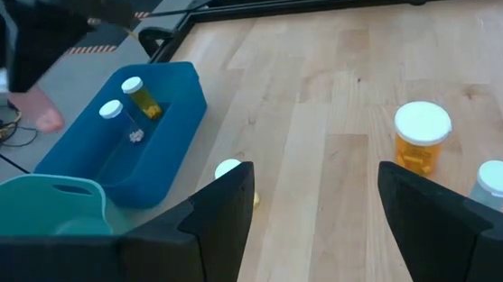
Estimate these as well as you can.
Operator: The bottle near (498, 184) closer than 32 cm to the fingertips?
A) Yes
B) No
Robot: A
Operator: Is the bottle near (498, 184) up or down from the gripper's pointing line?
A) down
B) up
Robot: A
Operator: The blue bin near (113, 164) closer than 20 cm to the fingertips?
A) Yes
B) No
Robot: B
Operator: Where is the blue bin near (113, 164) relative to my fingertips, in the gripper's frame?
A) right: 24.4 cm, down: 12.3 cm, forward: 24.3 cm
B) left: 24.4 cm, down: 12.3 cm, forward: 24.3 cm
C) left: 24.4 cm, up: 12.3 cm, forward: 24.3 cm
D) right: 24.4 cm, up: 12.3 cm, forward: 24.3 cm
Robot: B
